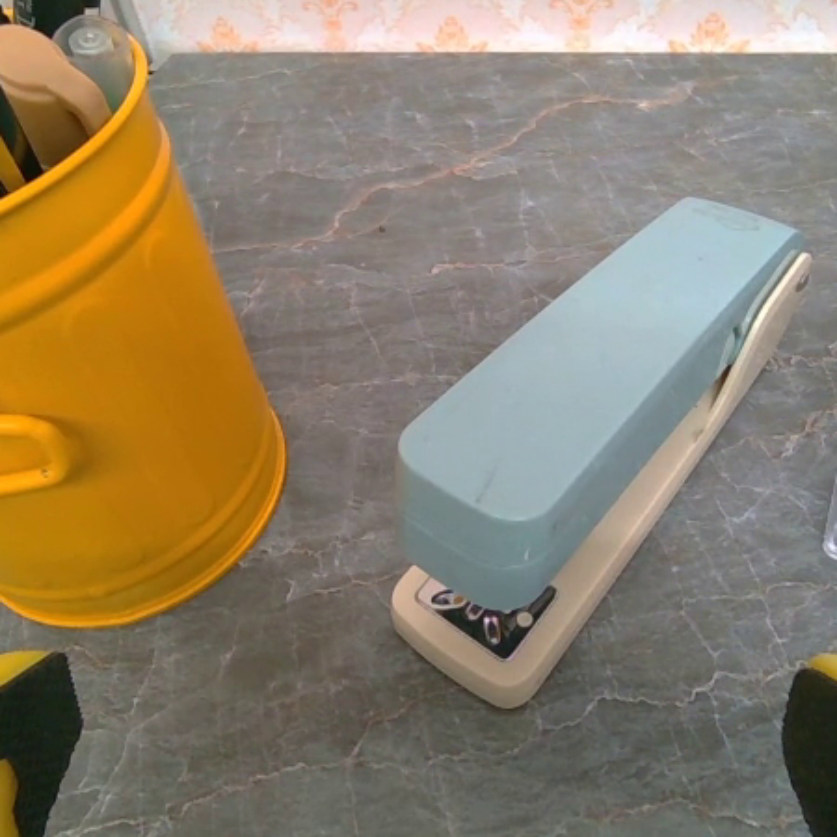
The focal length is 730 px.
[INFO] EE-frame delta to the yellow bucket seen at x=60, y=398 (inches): left by 2.7; up by 0.7; forward by 2.0
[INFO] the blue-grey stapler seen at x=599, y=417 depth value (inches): 5.4
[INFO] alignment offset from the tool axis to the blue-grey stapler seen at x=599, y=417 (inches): right by 1.2; up by 0.5
